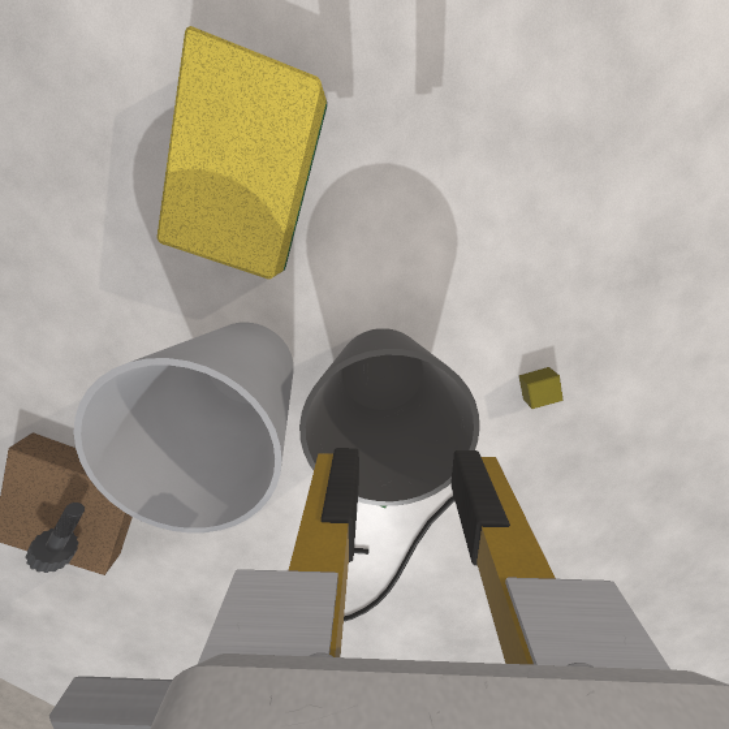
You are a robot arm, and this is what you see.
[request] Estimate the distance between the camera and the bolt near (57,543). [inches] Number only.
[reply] 10.7
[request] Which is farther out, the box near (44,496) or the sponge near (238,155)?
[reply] box
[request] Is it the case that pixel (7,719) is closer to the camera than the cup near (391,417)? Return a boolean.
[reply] False
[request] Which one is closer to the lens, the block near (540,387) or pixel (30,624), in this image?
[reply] block near (540,387)
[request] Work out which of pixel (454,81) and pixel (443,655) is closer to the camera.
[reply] pixel (454,81)
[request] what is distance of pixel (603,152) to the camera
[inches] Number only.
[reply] 8.7
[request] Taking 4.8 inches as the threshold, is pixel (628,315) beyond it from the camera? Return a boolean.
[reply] True
